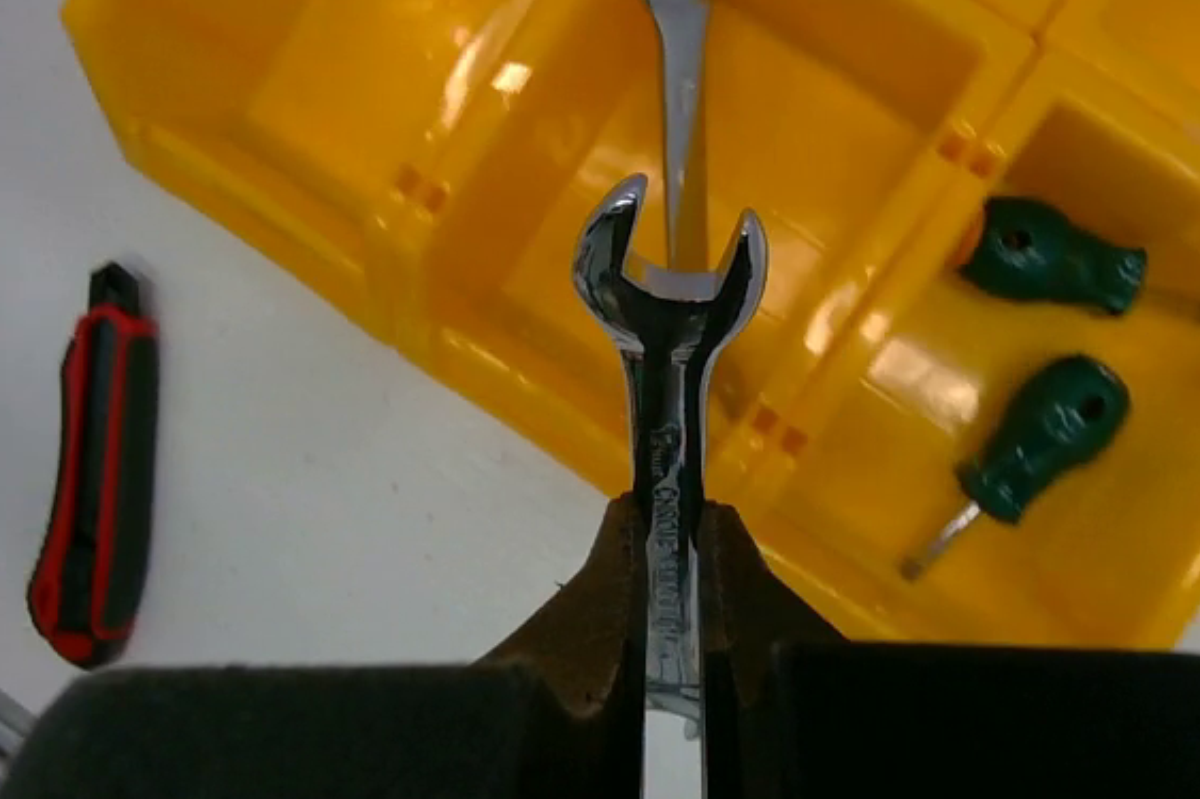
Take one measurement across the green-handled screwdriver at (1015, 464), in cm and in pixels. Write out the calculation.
Physical size ~ 9.7 cm
Edges: (904, 576), (1109, 371)
Size in the image = sqrt((1109 - 904)**2 + (576 - 371)**2) = 290 px
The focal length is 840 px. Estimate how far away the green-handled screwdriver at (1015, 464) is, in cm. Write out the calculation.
Distance from the camera = focal length * physical size / size in the image = 840 * 9.7 / 290 = 28.1 cm
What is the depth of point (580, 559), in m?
0.317
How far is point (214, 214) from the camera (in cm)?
28.7
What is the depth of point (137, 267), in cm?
32.6
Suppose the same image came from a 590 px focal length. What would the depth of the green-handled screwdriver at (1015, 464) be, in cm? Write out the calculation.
Distance from the camera = focal length * physical size / size in the image = 590 * 9.7 / 290 = 19.7 cm
